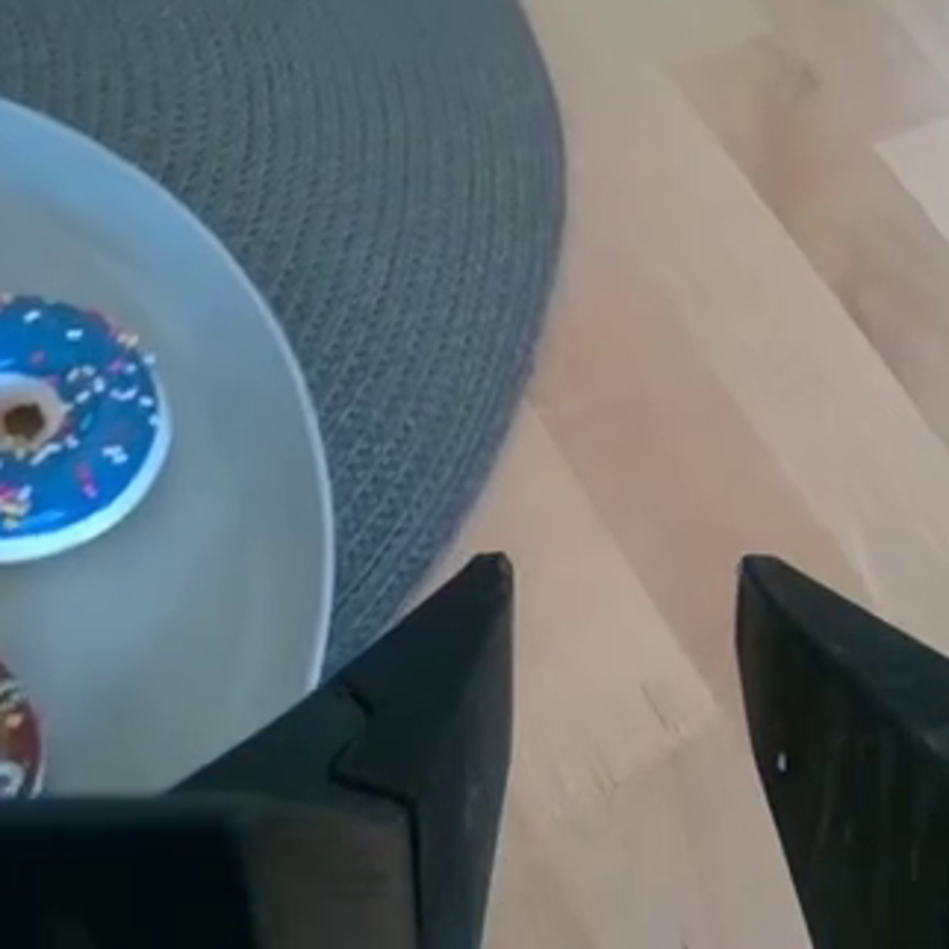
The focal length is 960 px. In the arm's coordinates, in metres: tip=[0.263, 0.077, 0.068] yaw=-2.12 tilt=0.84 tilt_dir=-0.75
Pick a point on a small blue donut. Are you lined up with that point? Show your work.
Small blue donut: at (4, 425)
Going straight down, the gripper lands at: (511, 742)
Error right in the picture ≈ -0.096 m
Error up in the picture ≈ 0.046 m
Picture right, in the arm's axes = (cos(yaw), sin(yaw)) = (cos(-2.12), sin(-2.12)) = (-0.522, -0.853)
Picture up, in the arm's axes = (-sin(yaw), cos(yaw)) = (0.853, -0.522)
Move = error right * picture right + error up * picture up = -0.096 * (-0.522, -0.853) + 0.046 * (0.853, -0.522) = (0.089, 0.058) m
New position = tip + move = (0.263, 0.077) + (0.089, 0.058) = (0.352, 0.135) m
Length of the move = sqrt(0.089^2 + 0.058^2) = 0.106 m
Lined up (within 0.02 m)? 0.106 >= 0.02, so no
